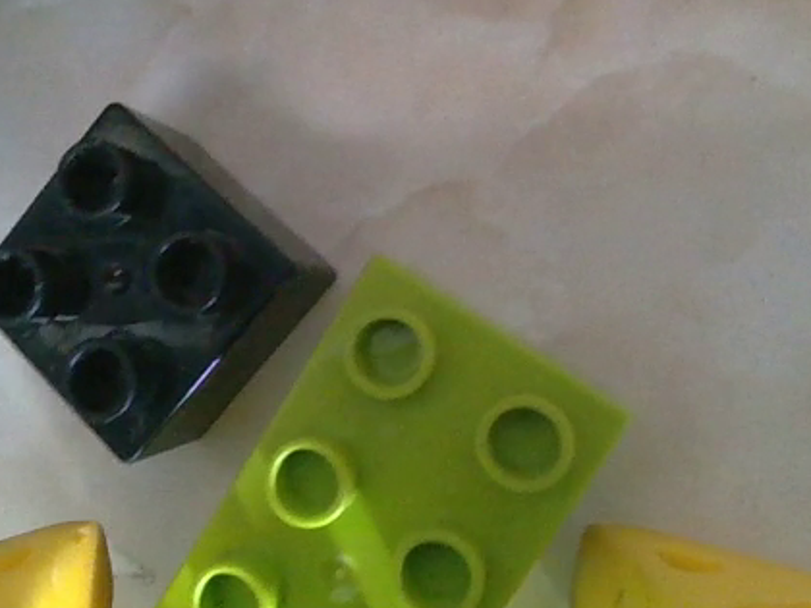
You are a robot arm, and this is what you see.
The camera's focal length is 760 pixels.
Tell me how to nudge the arm so it's aiming right at the studded lime brick @ (427, 454).
Right: 0.8 centimeters; up: 2.2 centimeters.
